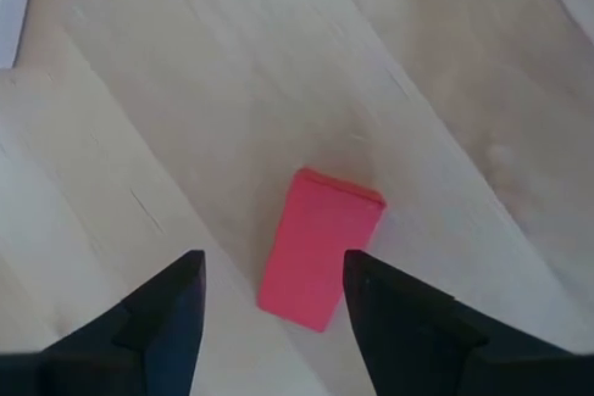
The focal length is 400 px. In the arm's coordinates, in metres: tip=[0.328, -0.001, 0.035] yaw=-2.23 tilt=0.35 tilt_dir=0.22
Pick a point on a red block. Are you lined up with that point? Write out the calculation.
Red block: at (332, 215)
Spot straight below the gripper: (300, 240)
Gap right in the image ~ 0.011 m
Gap up in the image ~ 0.010 m
Image right, in the arm's axes = (cos(yaw), sin(yaw)) = (cos(-2.23), sin(-2.23)) = (-0.612, -0.790)
Image up, in the arm's axes = (-sin(yaw), cos(yaw)) = (0.790, -0.612)
Move = gap right * image right + gap up * image up = 0.011 * (-0.612, -0.790) + 0.010 * (0.790, -0.612) = (0.001, -0.015) m
Target = tip + move = (0.328, -0.001) + (0.001, -0.015) = (0.329, -0.016) m
Length of the move = sqrt(0.001**2 + (-0.015)**2) = 0.015 m
Lined up (within 0.02 m)? 0.015 < 0.02, so yes
